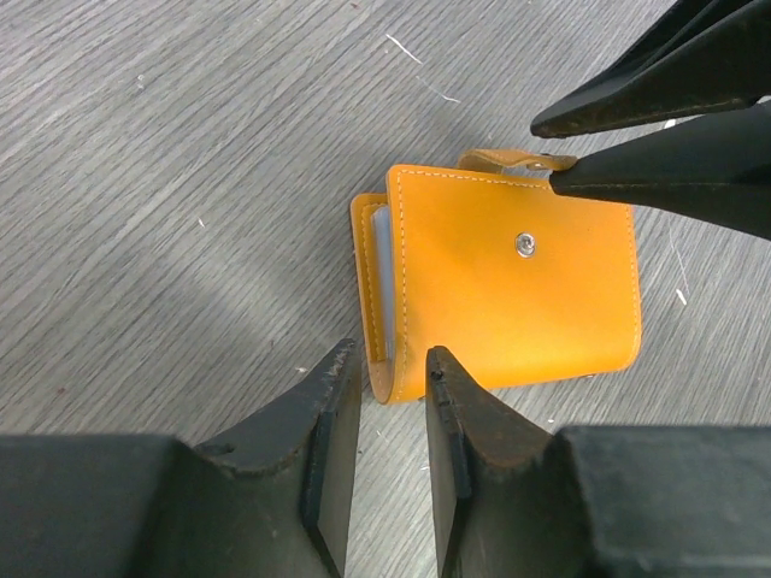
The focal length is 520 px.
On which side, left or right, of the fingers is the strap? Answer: Right
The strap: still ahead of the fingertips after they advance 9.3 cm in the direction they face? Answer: No
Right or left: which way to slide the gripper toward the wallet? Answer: Right
